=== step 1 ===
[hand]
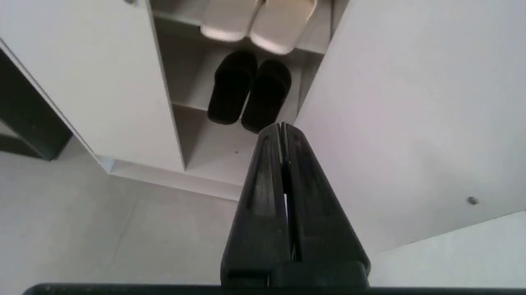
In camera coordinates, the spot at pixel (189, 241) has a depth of 910mm.
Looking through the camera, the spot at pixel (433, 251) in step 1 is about 921mm away.
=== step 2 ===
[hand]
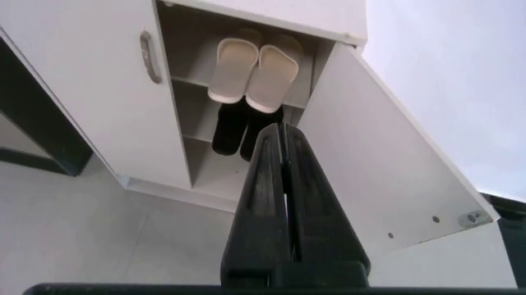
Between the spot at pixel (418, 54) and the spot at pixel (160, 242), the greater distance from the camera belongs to the spot at pixel (160, 242).
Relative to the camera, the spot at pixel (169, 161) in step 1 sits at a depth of 632mm.
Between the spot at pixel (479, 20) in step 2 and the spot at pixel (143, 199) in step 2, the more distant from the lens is the spot at pixel (143, 199) in step 2.
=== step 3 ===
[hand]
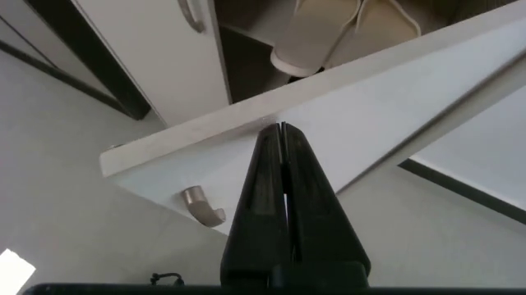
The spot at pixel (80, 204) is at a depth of 1035mm.
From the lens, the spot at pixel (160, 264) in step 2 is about 1005mm away.
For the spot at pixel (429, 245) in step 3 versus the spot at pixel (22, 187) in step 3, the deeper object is the spot at pixel (22, 187) in step 3.
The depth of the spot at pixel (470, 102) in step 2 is 721mm.
